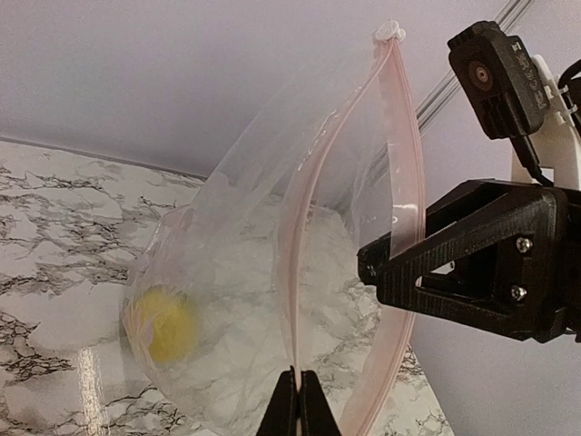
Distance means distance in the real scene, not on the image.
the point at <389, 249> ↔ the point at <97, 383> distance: 11.1 inches.
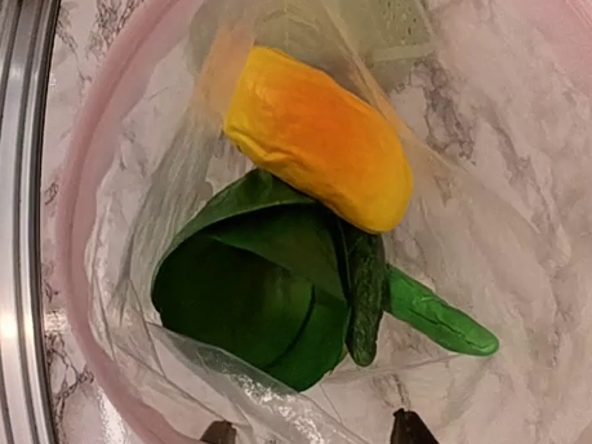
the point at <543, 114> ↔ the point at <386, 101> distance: 7.7 inches.
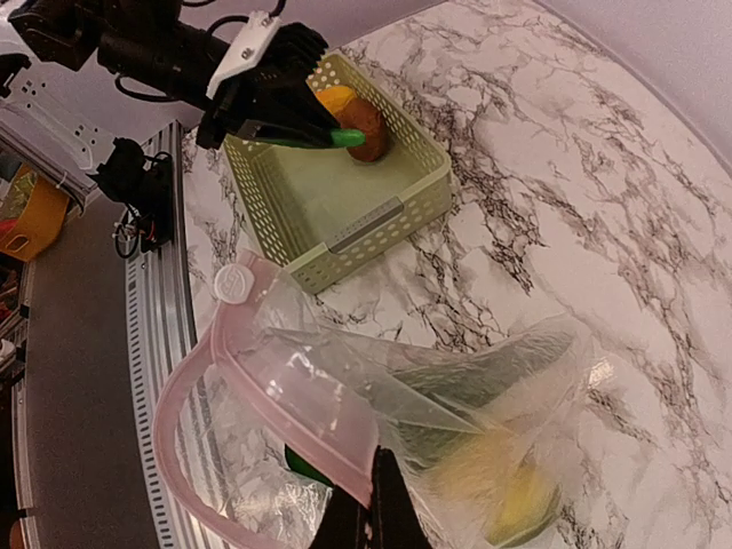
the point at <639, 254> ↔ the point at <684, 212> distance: 3.4 inches.
